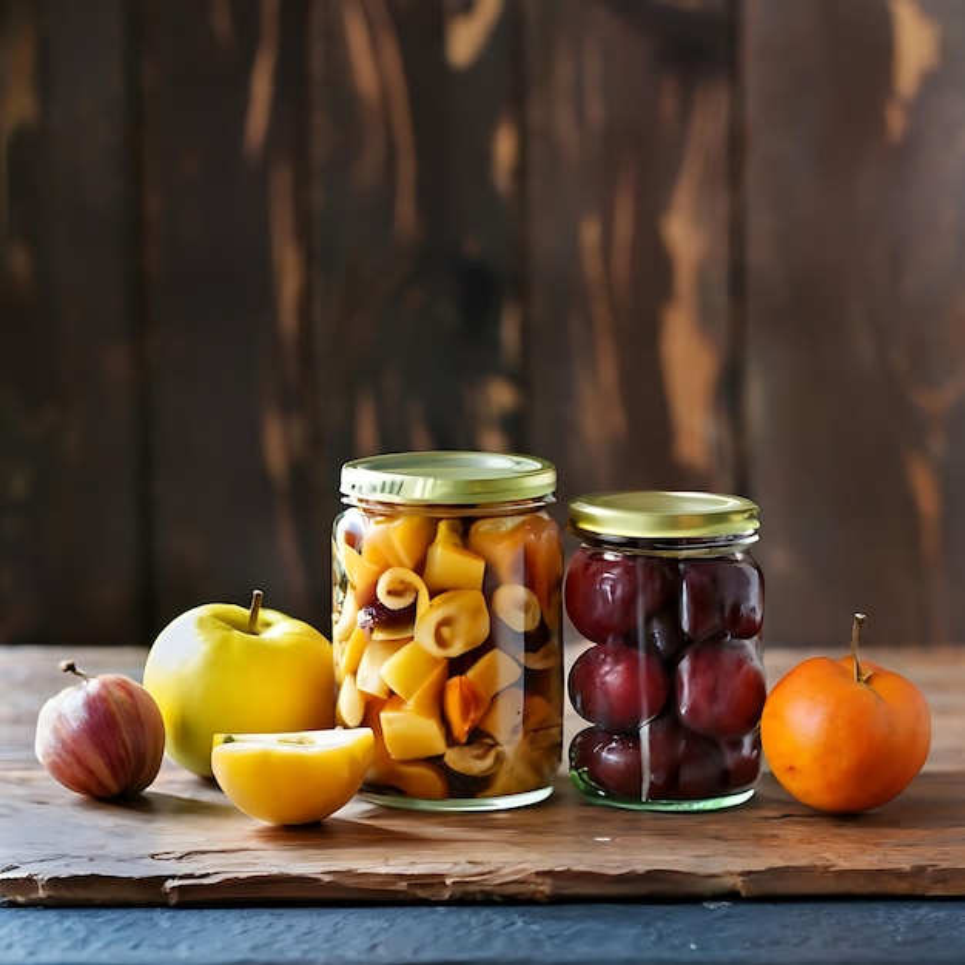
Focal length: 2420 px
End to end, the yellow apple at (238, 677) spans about 7.4 cm.
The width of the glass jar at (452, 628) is 8.7 cm.
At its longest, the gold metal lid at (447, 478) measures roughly 8.3 cm.
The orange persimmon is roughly 6.4 cm across.
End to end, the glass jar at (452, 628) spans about 13.7 cm.
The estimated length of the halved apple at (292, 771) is 5.8 cm.
